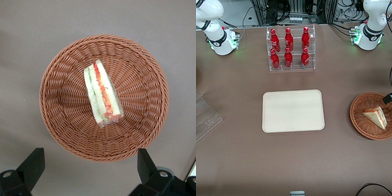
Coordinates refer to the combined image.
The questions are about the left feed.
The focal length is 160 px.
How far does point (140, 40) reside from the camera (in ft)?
1.251

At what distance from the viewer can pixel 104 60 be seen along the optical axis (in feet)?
1.254

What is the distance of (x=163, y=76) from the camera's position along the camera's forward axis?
13.15 inches

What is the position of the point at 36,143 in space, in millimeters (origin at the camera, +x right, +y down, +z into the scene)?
(-169, 125, 442)

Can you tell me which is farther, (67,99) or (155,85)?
(67,99)

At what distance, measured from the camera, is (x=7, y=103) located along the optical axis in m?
0.428

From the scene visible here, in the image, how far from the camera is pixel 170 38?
0.376 m

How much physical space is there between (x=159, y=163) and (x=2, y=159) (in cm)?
44.2

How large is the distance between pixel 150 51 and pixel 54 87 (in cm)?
24.8

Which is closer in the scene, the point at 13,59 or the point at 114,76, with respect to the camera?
the point at 114,76

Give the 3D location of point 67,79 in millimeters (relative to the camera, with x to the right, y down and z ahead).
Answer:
(-74, -46, 396)

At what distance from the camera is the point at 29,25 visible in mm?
392

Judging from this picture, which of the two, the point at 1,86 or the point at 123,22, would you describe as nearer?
the point at 123,22

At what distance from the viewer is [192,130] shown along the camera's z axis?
0.409m

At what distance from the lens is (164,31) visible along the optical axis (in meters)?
0.374

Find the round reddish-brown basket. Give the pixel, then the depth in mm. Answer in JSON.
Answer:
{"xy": [143, 119], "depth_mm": 396}

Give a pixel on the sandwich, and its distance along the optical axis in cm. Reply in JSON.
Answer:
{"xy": [103, 93], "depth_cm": 30.3}

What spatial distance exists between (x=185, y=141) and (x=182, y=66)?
0.661 feet

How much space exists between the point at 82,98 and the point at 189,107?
277 mm
